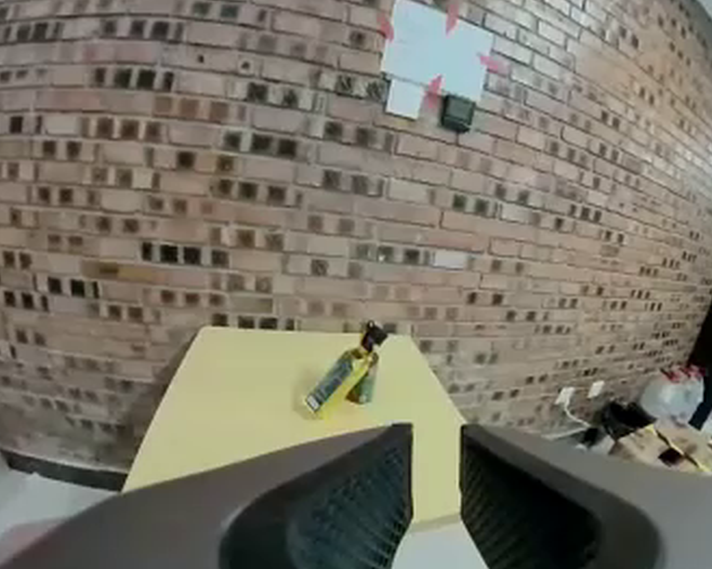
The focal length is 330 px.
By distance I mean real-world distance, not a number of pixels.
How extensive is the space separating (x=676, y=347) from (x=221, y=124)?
8.418ft

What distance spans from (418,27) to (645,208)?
3.886ft

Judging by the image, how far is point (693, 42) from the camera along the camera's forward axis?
764 millimetres

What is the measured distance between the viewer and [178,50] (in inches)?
26.07

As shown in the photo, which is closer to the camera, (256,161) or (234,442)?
(234,442)

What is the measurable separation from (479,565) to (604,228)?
1207mm

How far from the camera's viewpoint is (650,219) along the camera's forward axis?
1.05 meters

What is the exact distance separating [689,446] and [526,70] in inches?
73.30

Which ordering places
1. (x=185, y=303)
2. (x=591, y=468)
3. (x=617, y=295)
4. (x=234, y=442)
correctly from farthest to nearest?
(x=617, y=295)
(x=185, y=303)
(x=234, y=442)
(x=591, y=468)

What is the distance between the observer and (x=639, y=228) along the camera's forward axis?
1.05 m

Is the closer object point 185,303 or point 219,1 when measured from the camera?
point 219,1

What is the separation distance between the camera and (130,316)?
2.833ft

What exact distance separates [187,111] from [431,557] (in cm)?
100.1

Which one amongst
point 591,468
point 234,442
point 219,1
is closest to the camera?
point 591,468

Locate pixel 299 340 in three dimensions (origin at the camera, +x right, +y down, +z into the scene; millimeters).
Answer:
(-155, 153, 903)

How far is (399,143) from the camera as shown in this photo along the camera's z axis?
2.677 ft

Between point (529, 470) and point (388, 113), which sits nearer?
point (529, 470)

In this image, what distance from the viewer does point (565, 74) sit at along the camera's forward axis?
79.1 centimetres

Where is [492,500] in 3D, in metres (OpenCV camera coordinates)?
(0.041, 0.072, 0.090)

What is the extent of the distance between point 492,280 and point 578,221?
0.41 metres

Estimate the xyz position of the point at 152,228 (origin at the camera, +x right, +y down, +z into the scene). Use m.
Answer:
(-0.522, -0.136, 0.798)

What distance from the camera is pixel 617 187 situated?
37.97 inches

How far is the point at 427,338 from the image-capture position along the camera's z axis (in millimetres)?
1042
